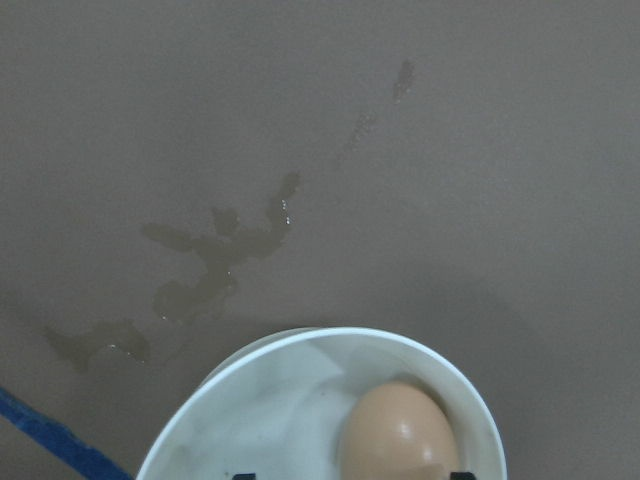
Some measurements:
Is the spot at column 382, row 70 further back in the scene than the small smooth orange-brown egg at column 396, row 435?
Yes

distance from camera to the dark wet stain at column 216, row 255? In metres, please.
About 0.170 m from the camera.

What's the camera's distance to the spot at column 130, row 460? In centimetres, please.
That's 16.9 cm.

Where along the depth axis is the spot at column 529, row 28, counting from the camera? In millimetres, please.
It's roughly 197 mm from the lens.

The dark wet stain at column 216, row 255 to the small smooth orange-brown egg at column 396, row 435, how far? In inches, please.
Looks like 3.5 in.

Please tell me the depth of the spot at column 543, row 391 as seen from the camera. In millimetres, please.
About 214 mm.

